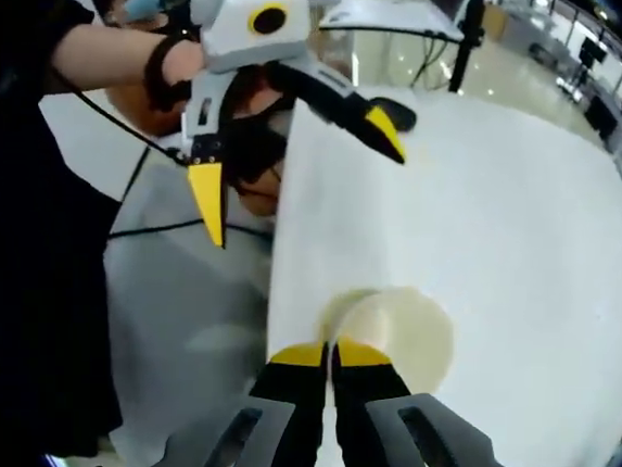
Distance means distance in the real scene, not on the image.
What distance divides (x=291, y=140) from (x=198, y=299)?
272 mm

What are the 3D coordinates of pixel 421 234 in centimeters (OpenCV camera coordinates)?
(13.6, 0.0, 26.2)

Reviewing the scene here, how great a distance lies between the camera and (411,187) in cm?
28.9

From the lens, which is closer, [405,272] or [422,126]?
[405,272]

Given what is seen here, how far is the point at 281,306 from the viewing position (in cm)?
25.6

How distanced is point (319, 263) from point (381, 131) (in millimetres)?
165

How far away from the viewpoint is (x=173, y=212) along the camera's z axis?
0.681ft

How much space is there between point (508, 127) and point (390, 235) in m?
0.389

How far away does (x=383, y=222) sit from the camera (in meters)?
0.276

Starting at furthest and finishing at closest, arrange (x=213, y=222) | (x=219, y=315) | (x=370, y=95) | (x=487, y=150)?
(x=370, y=95) → (x=487, y=150) → (x=219, y=315) → (x=213, y=222)

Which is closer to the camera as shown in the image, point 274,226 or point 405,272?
point 405,272

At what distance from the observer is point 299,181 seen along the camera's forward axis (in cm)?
31.9

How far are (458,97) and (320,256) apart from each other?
0.448 metres

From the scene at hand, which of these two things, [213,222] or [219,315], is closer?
[213,222]

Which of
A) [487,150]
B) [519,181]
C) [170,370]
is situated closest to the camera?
[170,370]

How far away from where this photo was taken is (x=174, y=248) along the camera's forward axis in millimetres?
208

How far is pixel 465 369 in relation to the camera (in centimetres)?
18.9

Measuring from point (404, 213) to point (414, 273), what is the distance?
0.078m

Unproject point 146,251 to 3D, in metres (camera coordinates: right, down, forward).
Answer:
(-0.161, 0.016, 0.182)

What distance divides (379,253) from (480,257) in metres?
0.138

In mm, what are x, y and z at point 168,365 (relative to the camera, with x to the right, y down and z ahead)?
(-150, 134, 176)

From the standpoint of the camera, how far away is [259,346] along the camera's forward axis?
0.264m

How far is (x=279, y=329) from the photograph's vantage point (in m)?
0.246
